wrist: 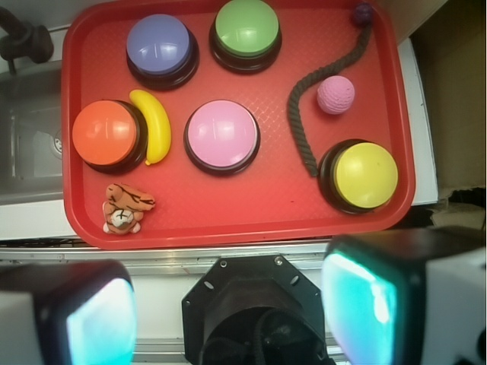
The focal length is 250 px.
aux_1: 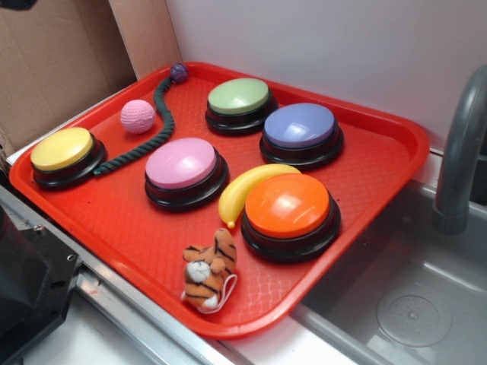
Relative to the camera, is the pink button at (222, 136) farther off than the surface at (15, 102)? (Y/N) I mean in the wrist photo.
N
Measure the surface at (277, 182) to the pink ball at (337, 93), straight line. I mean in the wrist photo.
about 126 mm
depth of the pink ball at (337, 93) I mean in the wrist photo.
about 290 mm
